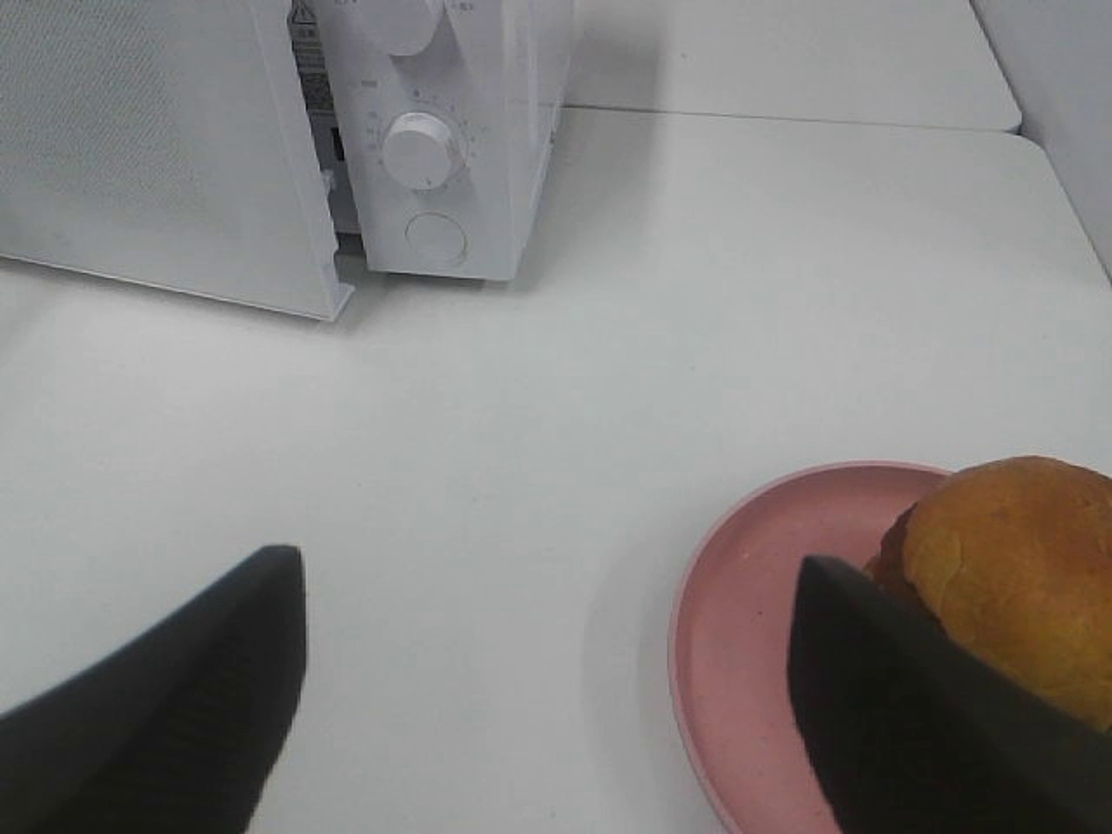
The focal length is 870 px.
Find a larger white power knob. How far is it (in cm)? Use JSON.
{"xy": [423, 157], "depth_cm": 45.2}
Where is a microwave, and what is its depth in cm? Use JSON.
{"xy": [198, 146], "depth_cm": 43.0}
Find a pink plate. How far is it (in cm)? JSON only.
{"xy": [732, 617], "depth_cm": 36.8}
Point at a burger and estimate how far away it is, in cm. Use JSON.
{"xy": [1001, 555], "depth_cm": 26.3}
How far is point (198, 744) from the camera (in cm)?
8.5
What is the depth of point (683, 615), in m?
0.354
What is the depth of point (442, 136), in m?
0.449
